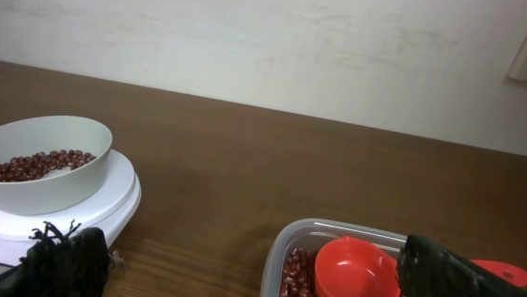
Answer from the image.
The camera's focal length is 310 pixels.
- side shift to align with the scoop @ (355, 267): 3.0 inches to the right.
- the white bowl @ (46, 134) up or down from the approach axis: Down.
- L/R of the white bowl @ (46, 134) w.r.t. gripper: Left.
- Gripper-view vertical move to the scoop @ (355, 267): Down.
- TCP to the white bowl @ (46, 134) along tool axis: 9.0 inches.
